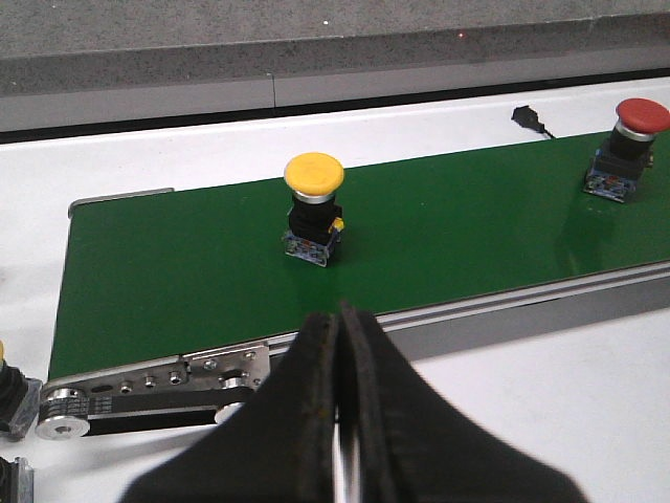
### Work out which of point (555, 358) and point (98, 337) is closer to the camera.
point (98, 337)

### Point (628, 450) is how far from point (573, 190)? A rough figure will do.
19 cm

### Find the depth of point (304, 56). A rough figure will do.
55 cm

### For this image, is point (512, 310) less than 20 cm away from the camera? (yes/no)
no

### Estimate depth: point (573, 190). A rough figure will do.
42 cm

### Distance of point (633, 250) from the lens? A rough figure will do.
38 cm

